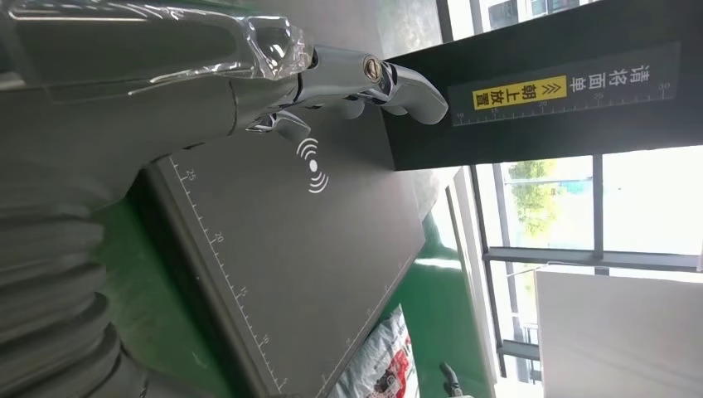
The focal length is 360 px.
Need depth of the point at (172, 369) from the camera. Answer in inches.
9.9 inches

Need depth of the point at (185, 156) from the camera. Answer in inches.
9.0 inches

what is distance between the point at (172, 369) and the point at (185, 156)
Answer in inches.
6.0 inches

